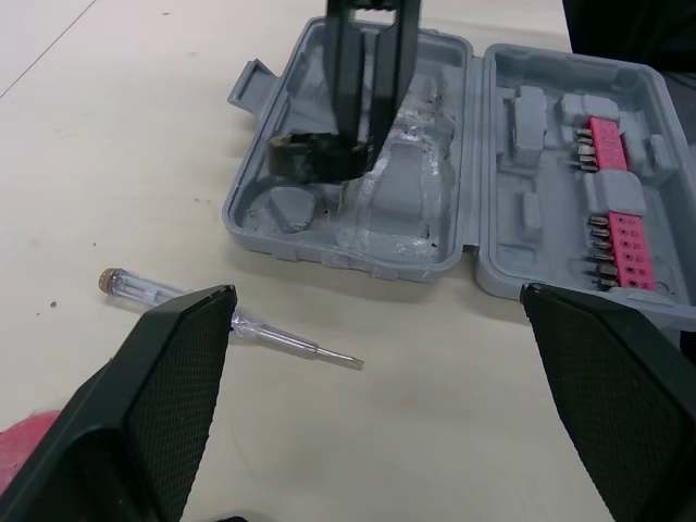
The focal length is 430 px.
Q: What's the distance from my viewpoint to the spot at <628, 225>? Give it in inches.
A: 8.4 inches.
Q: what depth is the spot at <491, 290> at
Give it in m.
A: 0.206 meters.
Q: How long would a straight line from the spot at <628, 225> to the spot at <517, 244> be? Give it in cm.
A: 5.7 centimeters.
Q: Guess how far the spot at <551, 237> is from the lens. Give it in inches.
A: 8.7 inches.
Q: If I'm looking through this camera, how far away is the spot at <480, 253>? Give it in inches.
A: 8.1 inches.
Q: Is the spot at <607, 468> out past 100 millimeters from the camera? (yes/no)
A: No.
